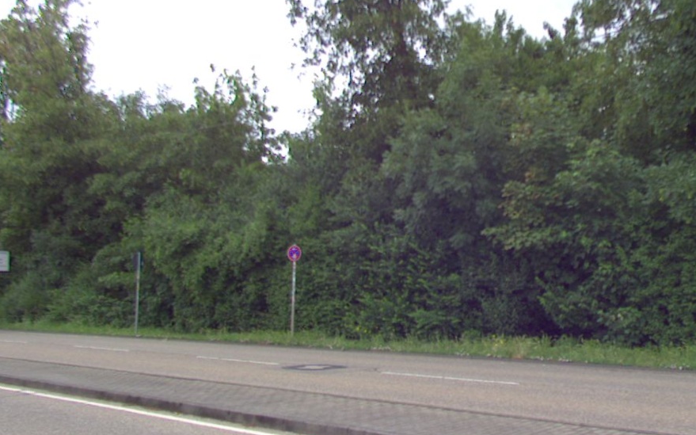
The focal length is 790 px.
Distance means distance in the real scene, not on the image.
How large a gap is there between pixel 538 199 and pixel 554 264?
1.48 meters

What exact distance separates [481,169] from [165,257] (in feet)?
42.2

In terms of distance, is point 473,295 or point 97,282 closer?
point 473,295

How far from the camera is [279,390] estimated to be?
11621 mm

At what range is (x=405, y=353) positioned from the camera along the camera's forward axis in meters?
18.2

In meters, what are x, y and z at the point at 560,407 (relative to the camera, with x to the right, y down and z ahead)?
(2.63, 2.29, 9.47)

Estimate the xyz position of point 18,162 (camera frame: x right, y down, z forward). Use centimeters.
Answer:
(-1428, -222, 3660)

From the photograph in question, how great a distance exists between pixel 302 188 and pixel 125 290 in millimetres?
12544

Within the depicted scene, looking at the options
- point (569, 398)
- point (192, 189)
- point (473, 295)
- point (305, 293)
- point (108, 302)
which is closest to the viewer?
point (569, 398)

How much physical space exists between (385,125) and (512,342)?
11.4 m

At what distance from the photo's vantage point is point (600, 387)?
11.6 metres

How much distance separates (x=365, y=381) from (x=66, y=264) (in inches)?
993

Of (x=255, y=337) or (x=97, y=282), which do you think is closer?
(x=255, y=337)

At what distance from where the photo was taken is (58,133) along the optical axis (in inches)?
1422

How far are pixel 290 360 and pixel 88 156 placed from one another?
65.4ft

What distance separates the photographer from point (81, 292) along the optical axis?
33155 millimetres

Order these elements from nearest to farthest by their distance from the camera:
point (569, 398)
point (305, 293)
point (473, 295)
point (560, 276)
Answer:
point (569, 398) → point (560, 276) → point (473, 295) → point (305, 293)

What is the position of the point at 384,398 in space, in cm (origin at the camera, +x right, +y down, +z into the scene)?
(51, 242, 1069)

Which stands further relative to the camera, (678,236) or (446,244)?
(446,244)

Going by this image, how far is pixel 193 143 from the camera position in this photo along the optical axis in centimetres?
3097

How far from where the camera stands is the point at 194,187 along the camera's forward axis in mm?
30488

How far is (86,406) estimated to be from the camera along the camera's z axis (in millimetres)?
10655

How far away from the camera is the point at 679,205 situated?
571 inches
